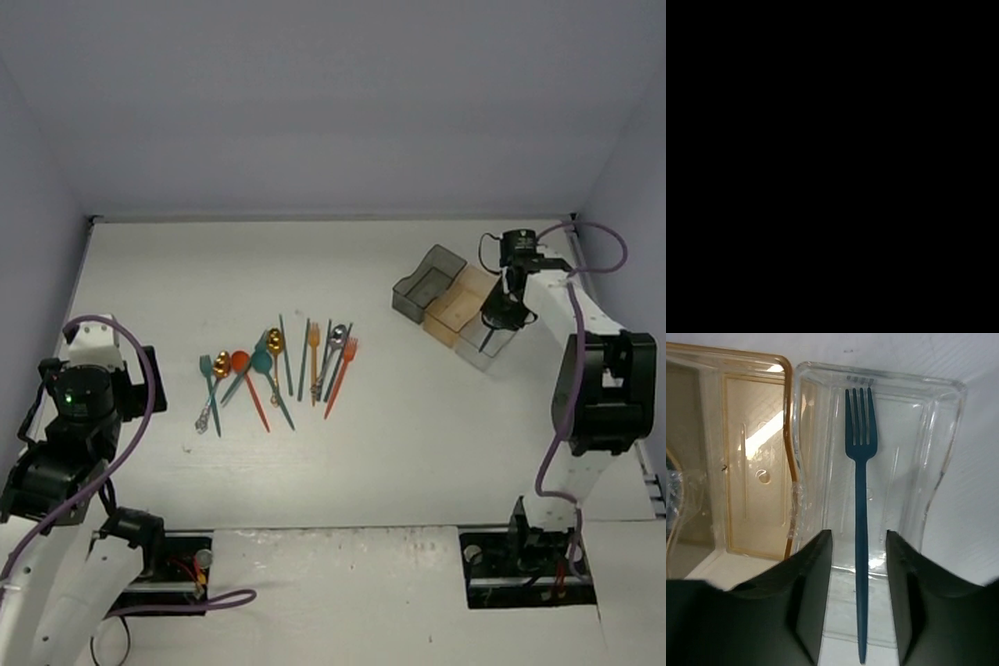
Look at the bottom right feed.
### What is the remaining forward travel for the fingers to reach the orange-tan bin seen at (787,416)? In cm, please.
approx. 8.8 centimetres

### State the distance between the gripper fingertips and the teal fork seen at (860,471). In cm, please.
approx. 5.5 centimetres

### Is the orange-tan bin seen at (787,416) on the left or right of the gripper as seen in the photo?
left

